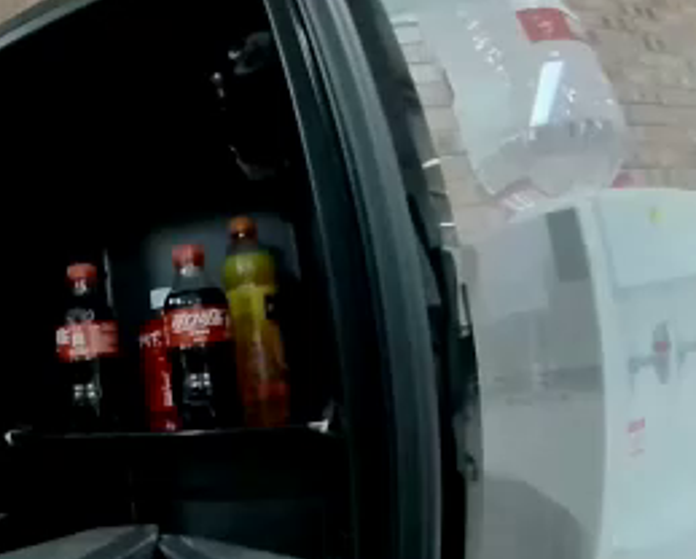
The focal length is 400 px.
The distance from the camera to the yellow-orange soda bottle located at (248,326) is 17 inches.
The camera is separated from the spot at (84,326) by 12 inches.
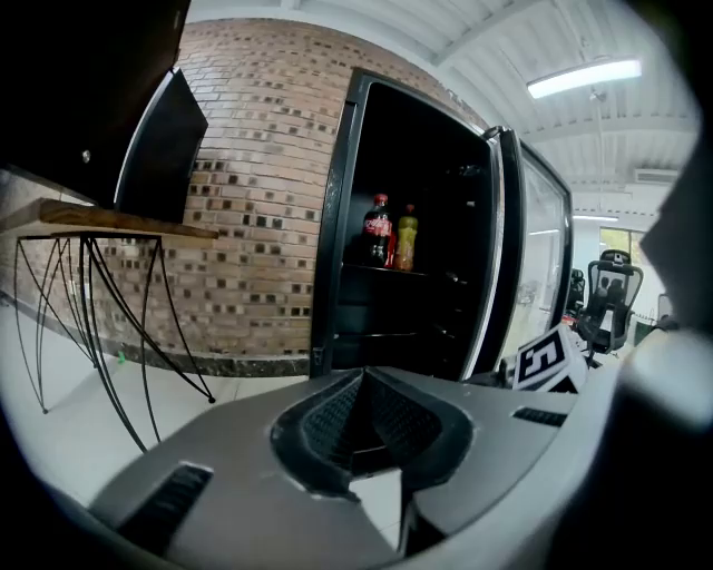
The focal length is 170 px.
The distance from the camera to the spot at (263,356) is 31 inches.
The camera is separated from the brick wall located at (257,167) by 25 inches.
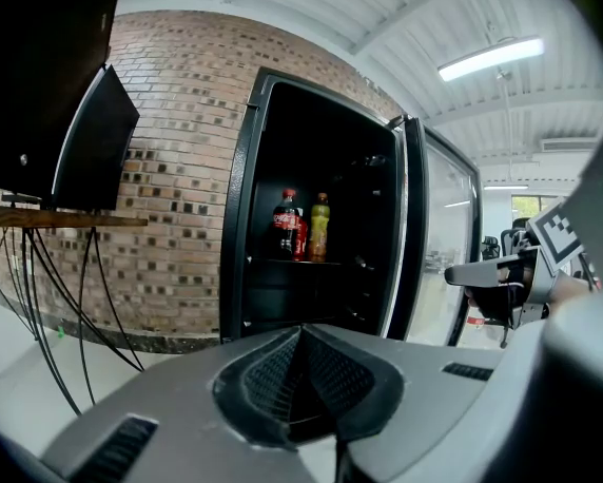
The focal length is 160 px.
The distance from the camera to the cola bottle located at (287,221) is 14 inches.
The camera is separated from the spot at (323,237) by 21 inches.
